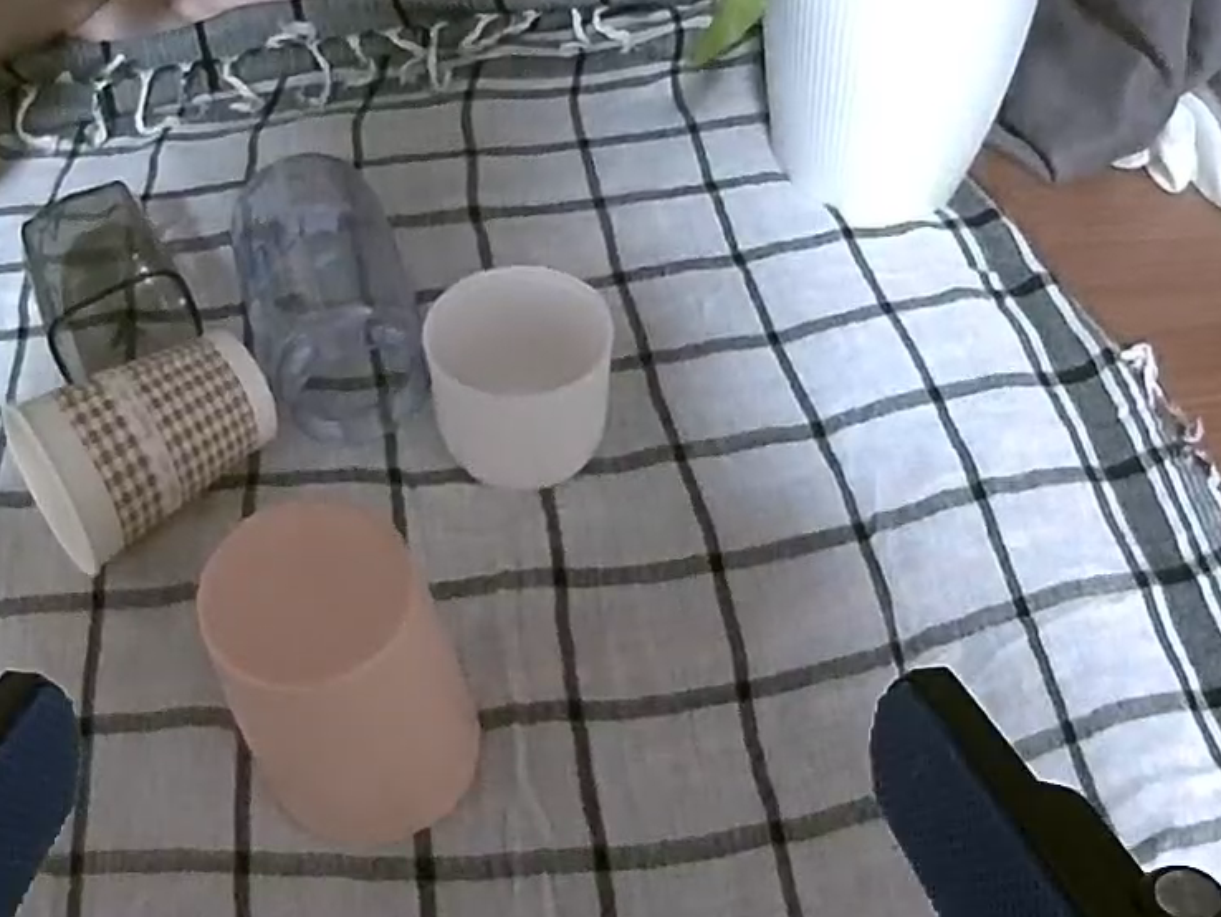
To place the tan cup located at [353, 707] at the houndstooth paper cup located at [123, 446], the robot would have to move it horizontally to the left in the image.
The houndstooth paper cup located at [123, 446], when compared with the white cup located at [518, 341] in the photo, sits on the left.
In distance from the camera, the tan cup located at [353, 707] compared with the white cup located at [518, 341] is closer.
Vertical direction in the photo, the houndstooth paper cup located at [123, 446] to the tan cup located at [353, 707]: down.
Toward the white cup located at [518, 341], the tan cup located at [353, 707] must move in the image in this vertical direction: up.
